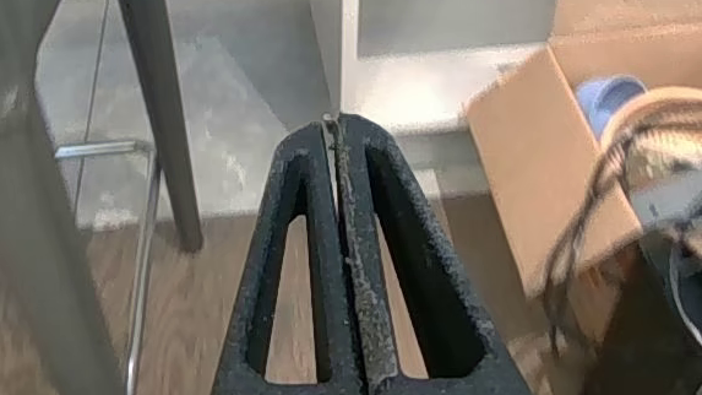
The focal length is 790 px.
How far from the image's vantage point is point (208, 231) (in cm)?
100.6

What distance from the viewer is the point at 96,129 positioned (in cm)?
114.7

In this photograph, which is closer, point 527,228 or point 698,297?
point 698,297

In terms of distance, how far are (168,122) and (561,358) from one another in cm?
49.3

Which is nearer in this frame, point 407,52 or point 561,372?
point 561,372

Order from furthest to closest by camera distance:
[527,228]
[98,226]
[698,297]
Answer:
[98,226]
[527,228]
[698,297]

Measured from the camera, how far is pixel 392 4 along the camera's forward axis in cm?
119.4

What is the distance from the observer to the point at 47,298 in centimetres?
41.3

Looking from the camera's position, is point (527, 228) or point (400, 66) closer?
point (527, 228)

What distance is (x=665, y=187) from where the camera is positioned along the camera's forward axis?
778 millimetres

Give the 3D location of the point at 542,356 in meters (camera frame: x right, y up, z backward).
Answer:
(0.205, -0.173, -0.894)

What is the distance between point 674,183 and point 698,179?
22 mm

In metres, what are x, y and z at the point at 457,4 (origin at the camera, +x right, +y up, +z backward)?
(0.155, 0.286, -1.192)

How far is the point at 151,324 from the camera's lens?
900 millimetres

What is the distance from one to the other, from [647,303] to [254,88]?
2.329 feet

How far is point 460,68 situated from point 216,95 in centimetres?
37.7

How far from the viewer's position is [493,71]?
1.059 meters

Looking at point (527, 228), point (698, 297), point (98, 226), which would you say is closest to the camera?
point (698, 297)

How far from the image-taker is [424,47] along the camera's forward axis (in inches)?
44.67

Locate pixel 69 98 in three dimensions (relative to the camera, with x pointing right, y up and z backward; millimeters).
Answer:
(-440, 153, -1198)

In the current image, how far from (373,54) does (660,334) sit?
23.67 inches

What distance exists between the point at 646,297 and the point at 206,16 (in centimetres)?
92.6

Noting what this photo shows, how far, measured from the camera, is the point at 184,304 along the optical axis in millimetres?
920
